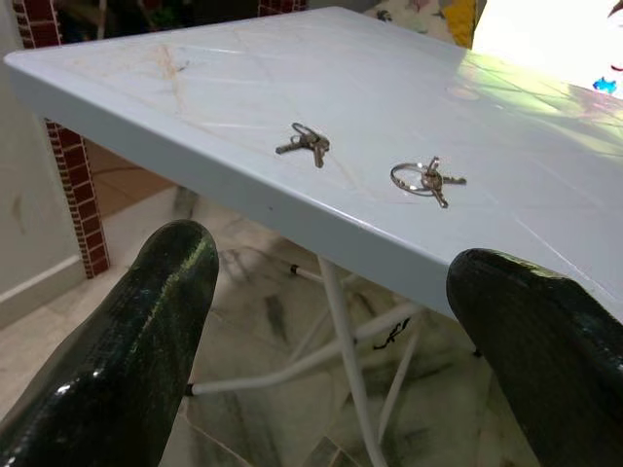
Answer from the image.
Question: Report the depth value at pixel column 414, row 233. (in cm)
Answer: approximately 26.0 cm

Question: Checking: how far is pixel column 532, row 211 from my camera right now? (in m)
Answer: approximately 0.314 m

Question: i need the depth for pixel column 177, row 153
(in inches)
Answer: approximately 12.1 in

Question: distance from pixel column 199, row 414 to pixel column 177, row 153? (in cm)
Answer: approximately 71.0 cm

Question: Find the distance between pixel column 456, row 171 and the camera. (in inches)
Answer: approximately 13.4 in

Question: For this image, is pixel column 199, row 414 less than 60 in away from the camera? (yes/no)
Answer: yes

